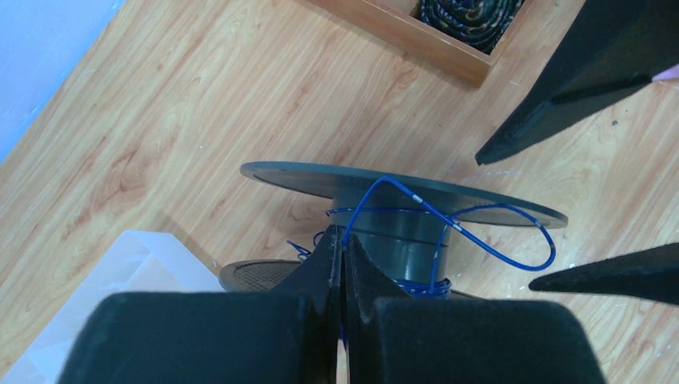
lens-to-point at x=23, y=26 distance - 35.6 centimetres.
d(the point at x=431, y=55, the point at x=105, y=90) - 37.2 centimetres.
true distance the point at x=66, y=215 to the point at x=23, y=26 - 20.1 centimetres.
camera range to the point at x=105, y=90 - 40.1 centimetres.
